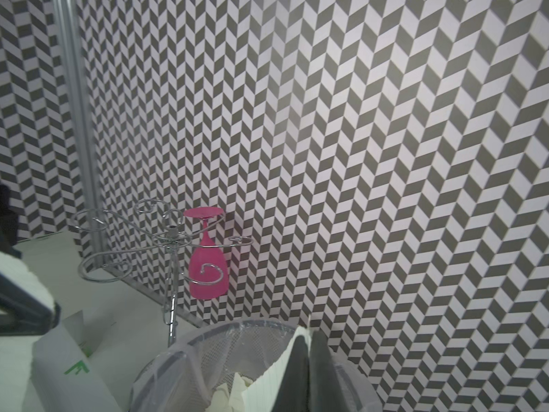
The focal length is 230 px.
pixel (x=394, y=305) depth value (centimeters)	37.0
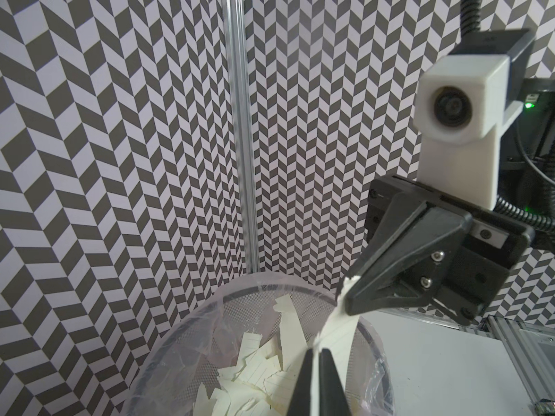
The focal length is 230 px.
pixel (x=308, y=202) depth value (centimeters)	62.5
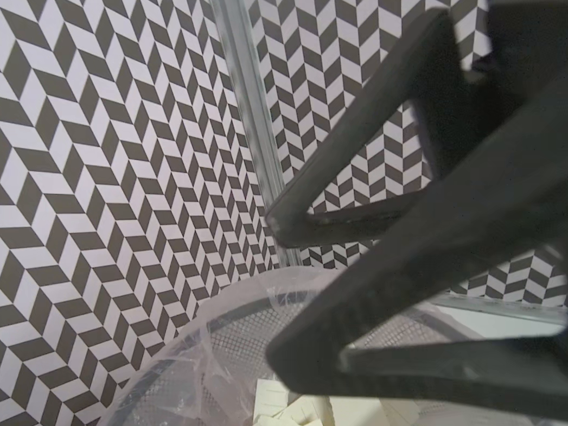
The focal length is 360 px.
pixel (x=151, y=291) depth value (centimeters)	40.2
